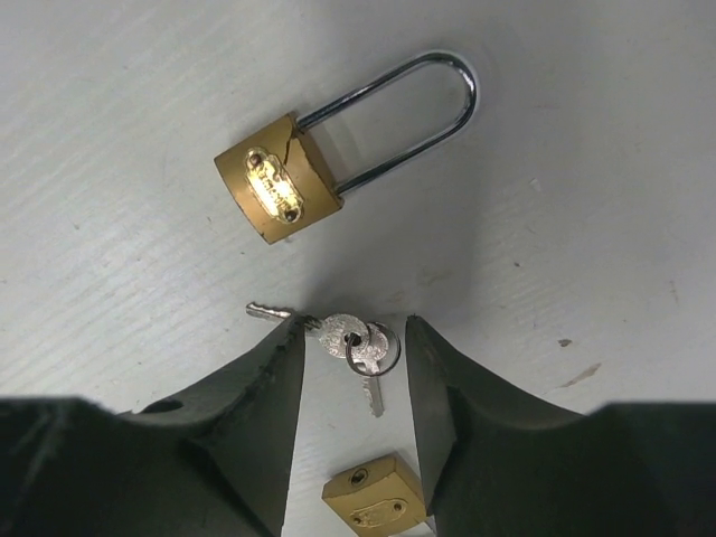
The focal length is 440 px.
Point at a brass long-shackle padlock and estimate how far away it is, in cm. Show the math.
Location: (276, 176)
Opposite edges: (239, 205), (469, 68)
Span in the image = sqrt((469 - 239)**2 + (205 - 68)**2) = 268 px
Physical span ~ 7.3 cm
Distance from the camera = focal length * physical span / span in the image = 440 * 7.3 / 268 = 12.0 cm
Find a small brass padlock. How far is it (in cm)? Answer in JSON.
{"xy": [376, 497], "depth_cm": 17.5}
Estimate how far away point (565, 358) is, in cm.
15.2
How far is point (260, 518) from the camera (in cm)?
8.0
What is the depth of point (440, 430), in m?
0.083
